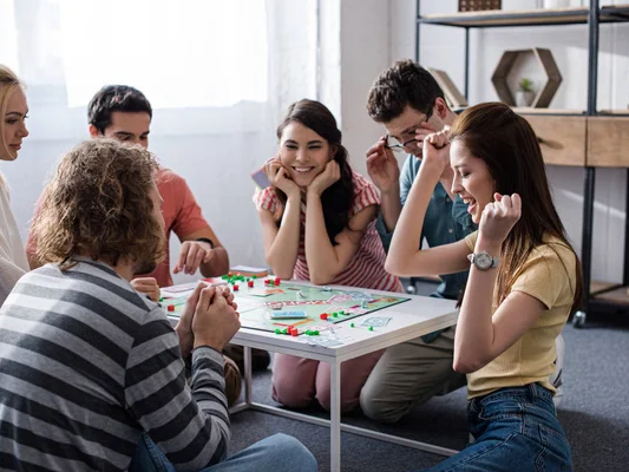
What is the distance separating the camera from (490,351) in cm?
166

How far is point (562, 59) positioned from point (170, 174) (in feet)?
7.26

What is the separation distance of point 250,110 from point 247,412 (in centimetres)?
177

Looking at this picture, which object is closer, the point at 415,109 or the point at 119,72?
the point at 415,109

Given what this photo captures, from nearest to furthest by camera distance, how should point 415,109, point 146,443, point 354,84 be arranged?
point 146,443
point 415,109
point 354,84

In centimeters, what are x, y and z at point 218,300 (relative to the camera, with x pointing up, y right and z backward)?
(-11, -17, -159)

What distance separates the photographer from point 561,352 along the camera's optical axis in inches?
104

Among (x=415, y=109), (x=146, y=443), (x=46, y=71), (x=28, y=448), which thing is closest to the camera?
(x=28, y=448)

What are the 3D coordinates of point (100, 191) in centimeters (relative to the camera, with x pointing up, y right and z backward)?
(7, -32, -134)

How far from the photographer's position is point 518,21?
4.11 meters

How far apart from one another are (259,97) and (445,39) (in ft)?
3.49

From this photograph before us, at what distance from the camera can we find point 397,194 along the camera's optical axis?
262cm

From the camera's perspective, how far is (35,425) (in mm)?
1251

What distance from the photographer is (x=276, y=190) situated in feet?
9.02

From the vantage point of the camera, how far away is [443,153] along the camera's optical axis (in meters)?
2.12

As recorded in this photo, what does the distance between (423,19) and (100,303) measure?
10.4 ft

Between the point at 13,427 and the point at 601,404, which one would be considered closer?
the point at 13,427

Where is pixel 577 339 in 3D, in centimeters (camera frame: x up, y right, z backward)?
(-41, 105, -358)

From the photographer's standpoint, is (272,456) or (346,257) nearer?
(272,456)

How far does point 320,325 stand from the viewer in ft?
6.59

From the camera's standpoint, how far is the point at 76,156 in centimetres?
138

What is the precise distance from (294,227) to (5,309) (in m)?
1.35

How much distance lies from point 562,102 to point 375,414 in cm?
216
